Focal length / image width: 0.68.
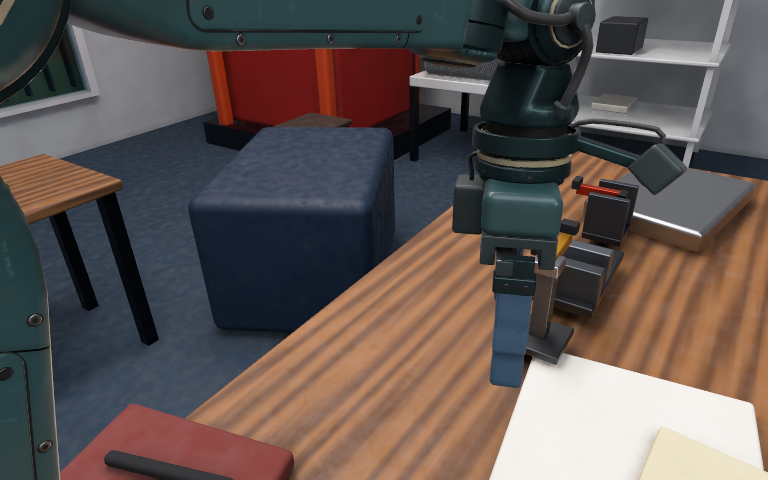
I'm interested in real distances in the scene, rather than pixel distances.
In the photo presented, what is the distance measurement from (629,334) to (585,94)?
3.77 metres

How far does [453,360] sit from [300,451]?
12.55 inches

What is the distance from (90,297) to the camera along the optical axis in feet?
7.87

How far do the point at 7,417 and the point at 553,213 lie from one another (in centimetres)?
27.4

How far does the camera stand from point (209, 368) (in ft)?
6.74

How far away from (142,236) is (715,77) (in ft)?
12.31

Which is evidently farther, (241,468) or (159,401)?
(159,401)

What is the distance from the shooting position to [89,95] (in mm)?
4244

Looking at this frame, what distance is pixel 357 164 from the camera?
7.261 feet

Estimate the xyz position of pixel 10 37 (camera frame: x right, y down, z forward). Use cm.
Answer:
(-8.3, -4.5, 11.8)

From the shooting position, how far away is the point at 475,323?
1059mm

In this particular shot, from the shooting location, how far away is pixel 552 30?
0.990 ft

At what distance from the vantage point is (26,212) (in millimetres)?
1649

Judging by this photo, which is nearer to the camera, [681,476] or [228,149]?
[681,476]

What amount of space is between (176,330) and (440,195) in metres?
1.83

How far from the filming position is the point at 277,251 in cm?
199.9

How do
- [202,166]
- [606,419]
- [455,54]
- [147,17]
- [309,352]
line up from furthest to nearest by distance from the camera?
[202,166] → [309,352] → [606,419] → [455,54] → [147,17]

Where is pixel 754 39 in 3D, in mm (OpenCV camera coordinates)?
(2497, -1351, 3567)

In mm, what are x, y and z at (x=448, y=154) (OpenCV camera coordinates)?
(496, -658, 4075)

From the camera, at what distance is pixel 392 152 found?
2.65m

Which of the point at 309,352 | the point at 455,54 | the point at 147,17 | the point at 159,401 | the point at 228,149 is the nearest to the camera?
the point at 147,17

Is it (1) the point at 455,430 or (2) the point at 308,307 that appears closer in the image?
(1) the point at 455,430

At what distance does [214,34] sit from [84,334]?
246.8 centimetres
